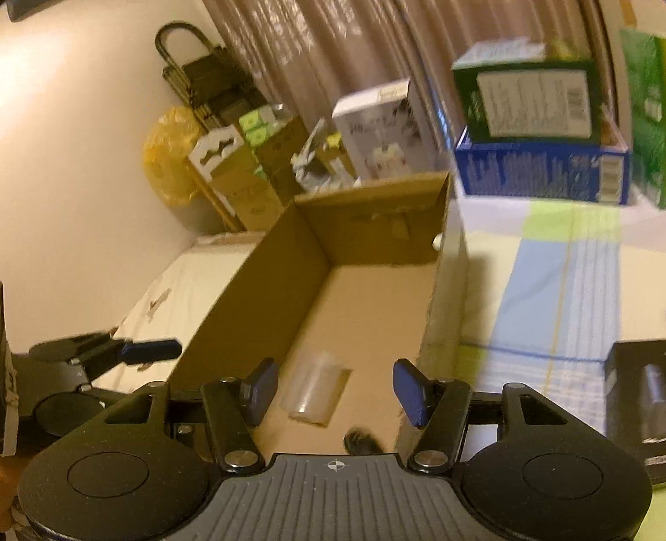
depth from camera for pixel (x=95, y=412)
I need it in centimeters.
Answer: 11.9 centimetres
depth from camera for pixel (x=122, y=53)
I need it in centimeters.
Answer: 112.8 centimetres
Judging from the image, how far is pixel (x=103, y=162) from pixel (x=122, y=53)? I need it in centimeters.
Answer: 62.8 centimetres
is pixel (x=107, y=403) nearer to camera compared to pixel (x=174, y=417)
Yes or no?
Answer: no
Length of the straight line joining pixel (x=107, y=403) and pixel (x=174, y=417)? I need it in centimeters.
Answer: 9.6 centimetres
